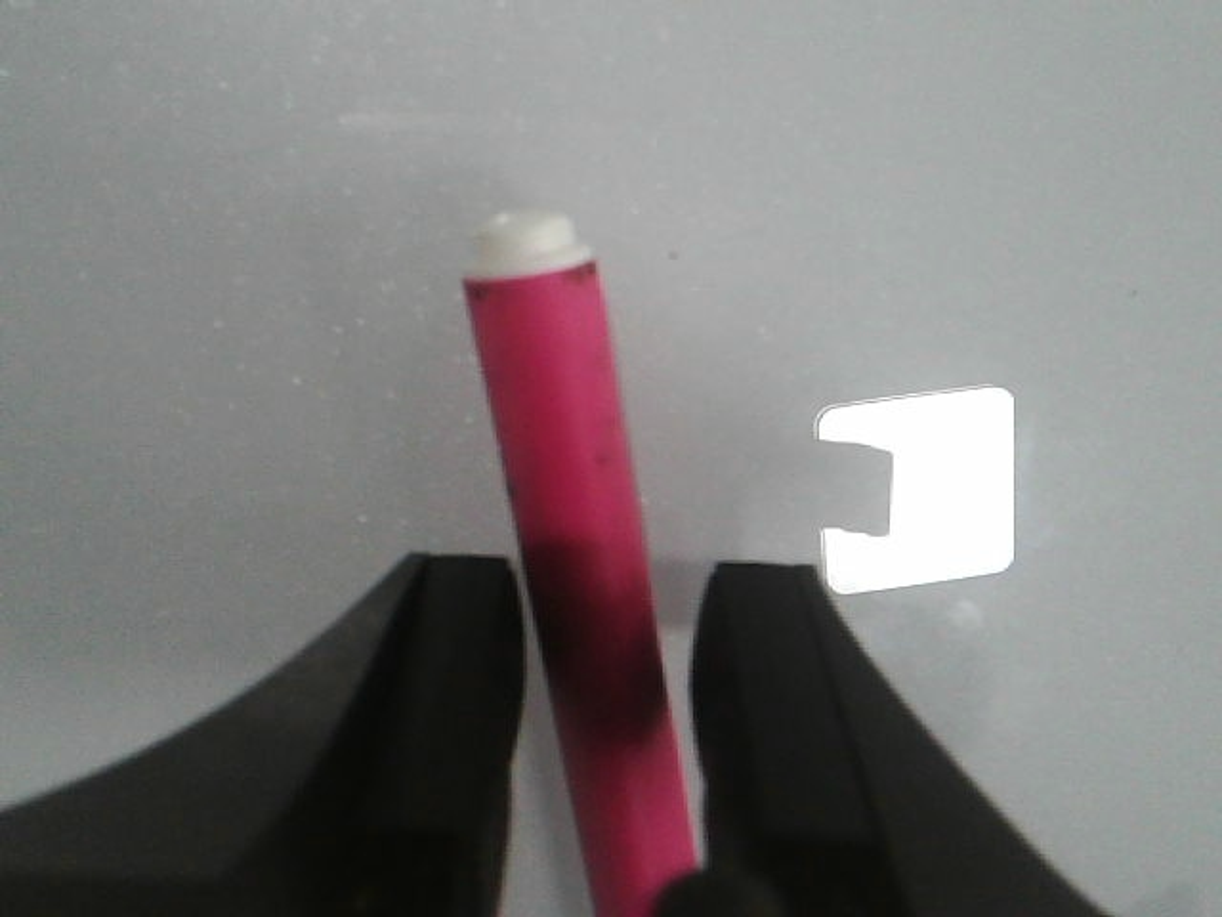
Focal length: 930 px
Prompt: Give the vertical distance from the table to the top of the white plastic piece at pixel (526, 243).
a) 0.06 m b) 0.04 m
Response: b) 0.04 m

